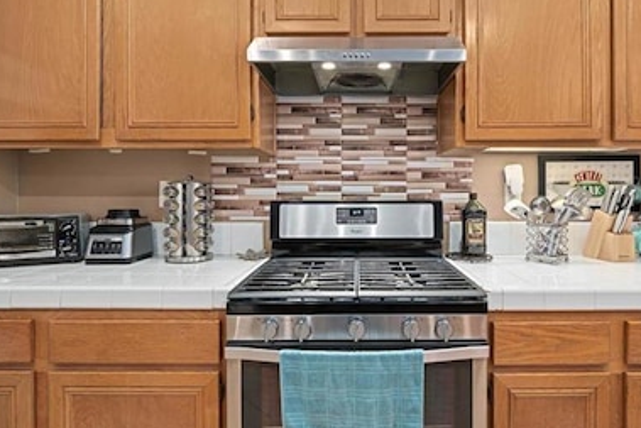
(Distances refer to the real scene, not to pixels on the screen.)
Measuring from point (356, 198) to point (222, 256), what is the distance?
606mm

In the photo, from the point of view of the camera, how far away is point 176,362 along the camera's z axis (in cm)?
161

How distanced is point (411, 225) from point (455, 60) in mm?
707

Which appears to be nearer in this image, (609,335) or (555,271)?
(609,335)

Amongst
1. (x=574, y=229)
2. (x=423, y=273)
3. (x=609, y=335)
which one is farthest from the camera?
(x=574, y=229)

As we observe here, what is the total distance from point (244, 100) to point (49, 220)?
2.87 feet

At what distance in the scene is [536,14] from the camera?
1857mm

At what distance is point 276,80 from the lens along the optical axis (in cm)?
224

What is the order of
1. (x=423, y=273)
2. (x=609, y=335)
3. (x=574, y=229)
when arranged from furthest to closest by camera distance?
(x=574, y=229), (x=423, y=273), (x=609, y=335)

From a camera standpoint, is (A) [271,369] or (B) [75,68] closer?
(A) [271,369]

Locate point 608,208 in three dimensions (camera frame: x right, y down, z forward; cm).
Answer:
(118, -2, 215)

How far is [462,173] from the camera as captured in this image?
226cm

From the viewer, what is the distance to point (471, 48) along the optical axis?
1.88 meters

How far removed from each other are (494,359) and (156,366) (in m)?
0.98

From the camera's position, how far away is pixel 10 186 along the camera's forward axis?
2382 millimetres

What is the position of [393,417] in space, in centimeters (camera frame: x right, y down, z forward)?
(20, 56, 149)

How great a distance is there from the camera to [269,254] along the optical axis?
7.40 ft

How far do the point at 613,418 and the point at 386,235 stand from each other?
1.01 m

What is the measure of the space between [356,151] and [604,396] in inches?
50.8

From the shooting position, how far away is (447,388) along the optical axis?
1.54 meters

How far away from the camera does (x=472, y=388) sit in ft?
5.01

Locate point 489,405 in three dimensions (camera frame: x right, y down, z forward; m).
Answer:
(0.49, 0.55, 1.55)

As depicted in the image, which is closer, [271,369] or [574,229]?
[271,369]
